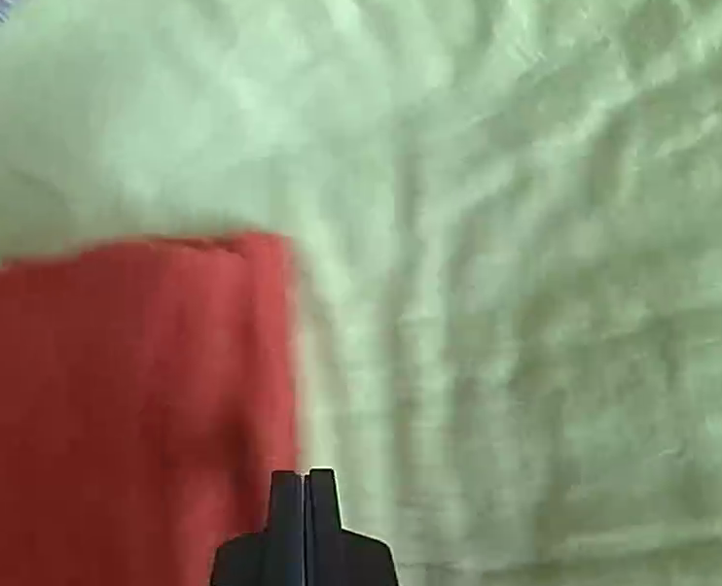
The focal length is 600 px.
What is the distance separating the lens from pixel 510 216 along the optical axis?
16.8 centimetres

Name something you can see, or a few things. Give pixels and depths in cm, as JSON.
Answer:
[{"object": "green sheet", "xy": [690, 177], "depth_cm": 13.5}]

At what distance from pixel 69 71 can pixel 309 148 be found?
0.185 metres

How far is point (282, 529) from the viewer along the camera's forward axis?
9.5cm

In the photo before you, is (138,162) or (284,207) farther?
(138,162)

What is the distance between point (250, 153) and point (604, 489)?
17.3 cm

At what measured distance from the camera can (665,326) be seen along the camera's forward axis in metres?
0.130

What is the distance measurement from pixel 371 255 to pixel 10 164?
26.4 centimetres

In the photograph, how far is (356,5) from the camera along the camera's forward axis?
21.0 centimetres

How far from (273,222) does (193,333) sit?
2.36 inches

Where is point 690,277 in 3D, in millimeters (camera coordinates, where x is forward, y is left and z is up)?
(129, -80, 5)

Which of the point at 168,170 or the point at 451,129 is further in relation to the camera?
the point at 168,170

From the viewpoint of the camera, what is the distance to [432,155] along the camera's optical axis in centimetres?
18.8

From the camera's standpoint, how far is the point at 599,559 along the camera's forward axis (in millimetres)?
121

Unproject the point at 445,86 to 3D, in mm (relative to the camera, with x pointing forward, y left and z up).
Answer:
(190, -29, 69)

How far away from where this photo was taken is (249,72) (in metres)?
0.230

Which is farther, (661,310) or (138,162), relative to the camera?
(138,162)

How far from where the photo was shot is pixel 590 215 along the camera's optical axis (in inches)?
5.98
